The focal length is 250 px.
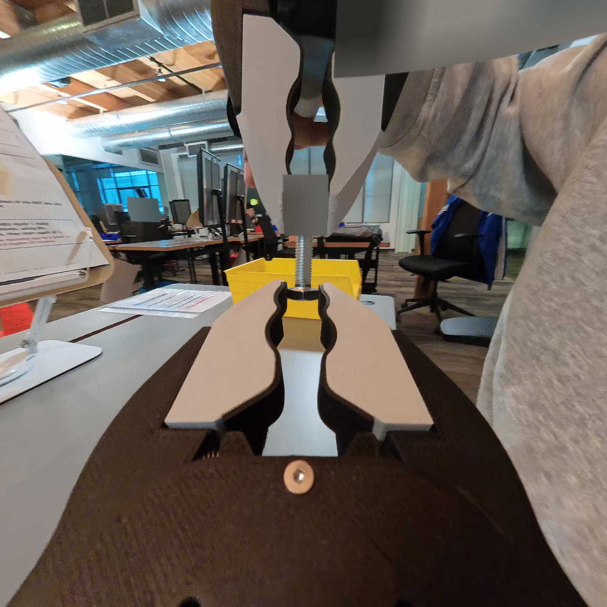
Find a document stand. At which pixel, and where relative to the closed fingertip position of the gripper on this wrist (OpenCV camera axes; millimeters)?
(101, 271), offset (-337, -45, 282)

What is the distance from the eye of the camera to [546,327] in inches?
7.21

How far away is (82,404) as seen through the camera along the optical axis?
12.39 inches

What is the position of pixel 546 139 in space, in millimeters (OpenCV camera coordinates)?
(231, -156, 243)

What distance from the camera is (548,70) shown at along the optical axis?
242mm

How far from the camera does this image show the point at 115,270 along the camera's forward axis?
2.425 meters

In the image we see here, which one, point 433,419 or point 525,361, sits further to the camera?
point 525,361

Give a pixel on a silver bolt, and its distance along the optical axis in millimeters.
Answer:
[303,259], 133 millimeters

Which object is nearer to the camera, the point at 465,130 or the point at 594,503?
the point at 594,503

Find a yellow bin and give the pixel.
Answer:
(262,279)

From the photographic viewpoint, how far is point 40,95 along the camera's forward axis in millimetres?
4766

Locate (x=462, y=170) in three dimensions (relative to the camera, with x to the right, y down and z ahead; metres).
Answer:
(0.180, -0.151, 0.290)

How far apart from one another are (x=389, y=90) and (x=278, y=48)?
5.4cm

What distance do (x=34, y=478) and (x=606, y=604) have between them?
389mm

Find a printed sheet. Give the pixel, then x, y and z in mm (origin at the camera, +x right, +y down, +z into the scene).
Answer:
(164,300), at (-394, -8, 722)

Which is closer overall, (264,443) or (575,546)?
(575,546)

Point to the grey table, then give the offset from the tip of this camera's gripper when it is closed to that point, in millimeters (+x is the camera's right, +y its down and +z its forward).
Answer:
(65, 410), offset (-283, 138, 160)

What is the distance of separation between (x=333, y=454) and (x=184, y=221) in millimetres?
3906

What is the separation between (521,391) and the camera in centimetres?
18.3

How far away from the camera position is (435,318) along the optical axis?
94.54 inches

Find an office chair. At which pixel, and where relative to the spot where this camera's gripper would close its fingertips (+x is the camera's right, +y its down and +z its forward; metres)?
[437,266], offset (1.064, -0.286, 1.881)

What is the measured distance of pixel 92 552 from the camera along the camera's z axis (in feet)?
0.135

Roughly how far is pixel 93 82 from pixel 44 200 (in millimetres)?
6376
